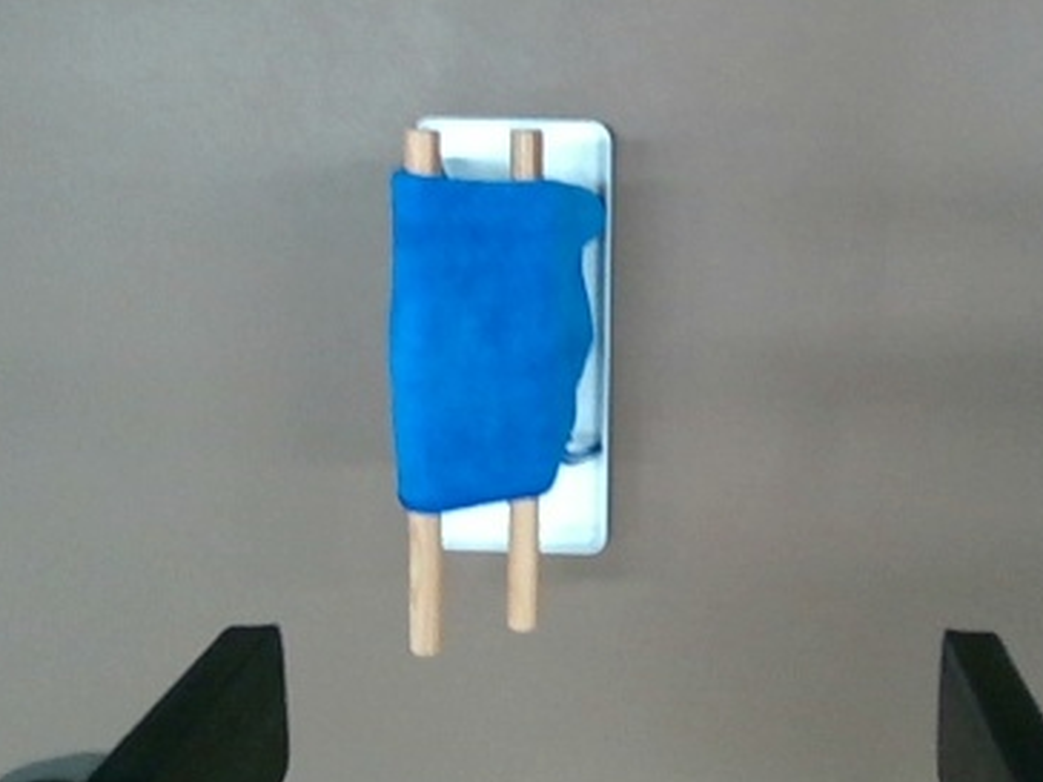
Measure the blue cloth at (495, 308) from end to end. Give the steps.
Real size ≈ 14.3 cm
Opposite edges: (492, 498), (498, 183)
Size in the image = √((498 - 492)² + (498 - 183)²) = 315 px
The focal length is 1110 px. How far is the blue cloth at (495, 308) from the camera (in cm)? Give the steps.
Depth = focal length · real size / size in the image = 1110 · 14.3 / 315 = 50.4 cm
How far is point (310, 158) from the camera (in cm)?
60.7
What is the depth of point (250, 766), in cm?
14.3
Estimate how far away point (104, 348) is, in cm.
62.3
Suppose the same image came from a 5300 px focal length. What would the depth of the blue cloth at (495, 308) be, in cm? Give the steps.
Depth = focal length · real size / size in the image = 5300 · 14.3 / 315 = 240.6 cm
